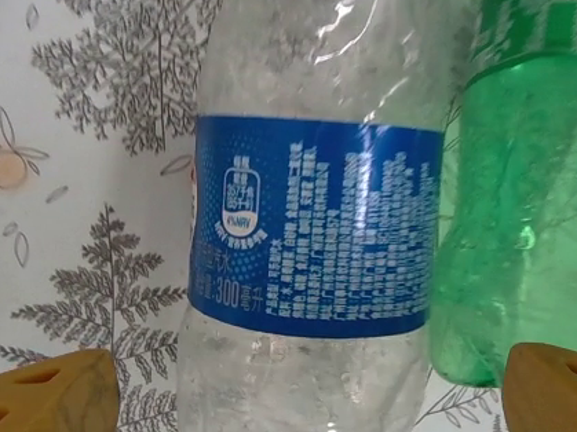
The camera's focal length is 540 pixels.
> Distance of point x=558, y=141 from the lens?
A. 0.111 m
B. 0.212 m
A
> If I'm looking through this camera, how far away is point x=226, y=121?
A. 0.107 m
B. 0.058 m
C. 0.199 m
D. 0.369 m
A
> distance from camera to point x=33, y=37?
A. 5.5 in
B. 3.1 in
A
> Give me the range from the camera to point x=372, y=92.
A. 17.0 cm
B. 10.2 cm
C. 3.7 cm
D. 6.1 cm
B
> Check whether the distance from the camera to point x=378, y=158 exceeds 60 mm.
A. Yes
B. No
A
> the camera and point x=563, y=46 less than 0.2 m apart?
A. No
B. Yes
B
